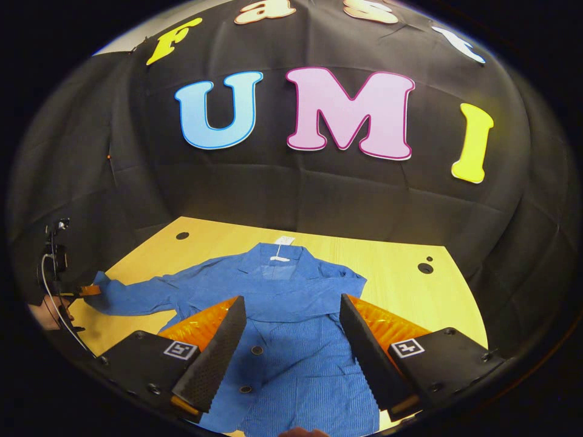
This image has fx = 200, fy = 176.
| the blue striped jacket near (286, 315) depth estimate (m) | 0.35 |
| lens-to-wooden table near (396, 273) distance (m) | 0.49 |
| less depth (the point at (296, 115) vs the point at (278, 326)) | point at (278, 326) |
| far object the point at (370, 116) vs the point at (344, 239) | point at (344, 239) |
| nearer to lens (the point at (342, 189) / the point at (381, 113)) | point at (381, 113) |
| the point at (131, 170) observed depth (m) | 0.65 |
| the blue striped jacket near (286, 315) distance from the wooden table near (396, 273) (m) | 0.35 |
